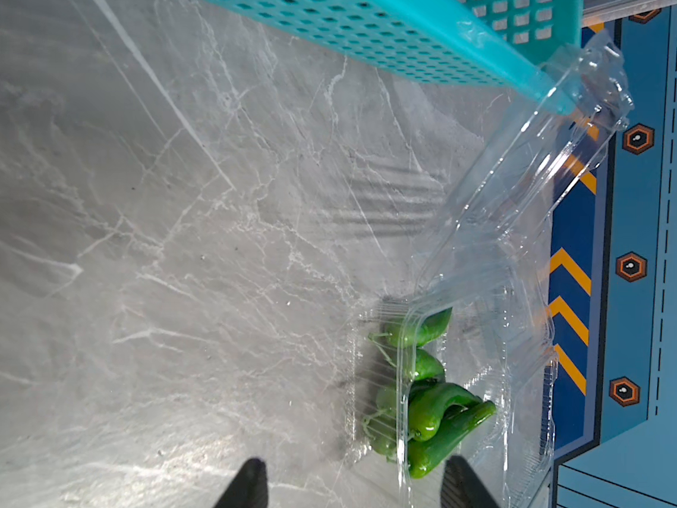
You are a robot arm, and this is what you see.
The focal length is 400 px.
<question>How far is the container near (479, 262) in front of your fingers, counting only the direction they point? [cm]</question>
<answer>30.6 centimeters</answer>
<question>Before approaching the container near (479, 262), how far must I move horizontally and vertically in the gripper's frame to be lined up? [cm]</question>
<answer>Right by 12.6 centimeters, then down by 10.9 centimeters</answer>
